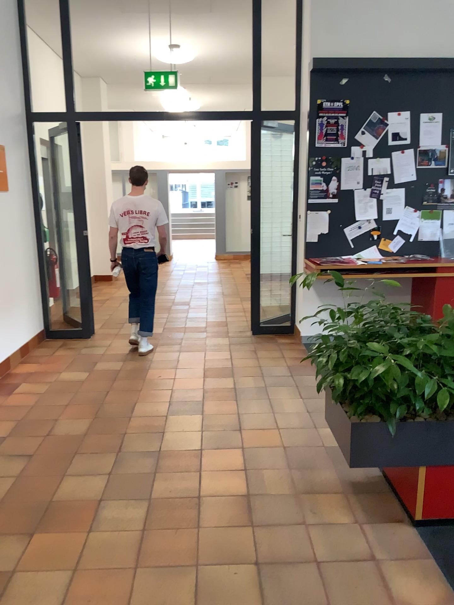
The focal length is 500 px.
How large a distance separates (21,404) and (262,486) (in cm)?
204

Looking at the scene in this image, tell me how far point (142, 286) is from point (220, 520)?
2.81m

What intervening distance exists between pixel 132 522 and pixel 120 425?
106 centimetres

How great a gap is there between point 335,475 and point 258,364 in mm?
1847

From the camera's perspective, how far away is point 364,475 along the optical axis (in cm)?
271

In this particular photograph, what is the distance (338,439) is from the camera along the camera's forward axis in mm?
2430

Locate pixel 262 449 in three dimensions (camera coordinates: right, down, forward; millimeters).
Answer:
(220, 923, 3037)

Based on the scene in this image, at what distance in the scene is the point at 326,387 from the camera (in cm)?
234

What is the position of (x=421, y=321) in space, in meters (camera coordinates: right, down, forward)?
(0.99, 0.13, 2.57)

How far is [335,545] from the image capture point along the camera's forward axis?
86.5 inches

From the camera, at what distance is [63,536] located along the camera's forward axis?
2277 millimetres

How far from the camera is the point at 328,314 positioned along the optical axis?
8.68ft

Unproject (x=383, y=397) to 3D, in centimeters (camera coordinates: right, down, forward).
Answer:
(70, 45, 225)

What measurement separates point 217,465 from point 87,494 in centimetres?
72

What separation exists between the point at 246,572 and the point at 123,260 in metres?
3.32

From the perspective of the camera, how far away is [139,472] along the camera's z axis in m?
2.80

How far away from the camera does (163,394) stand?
153 inches

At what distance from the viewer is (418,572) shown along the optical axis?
6.70 feet
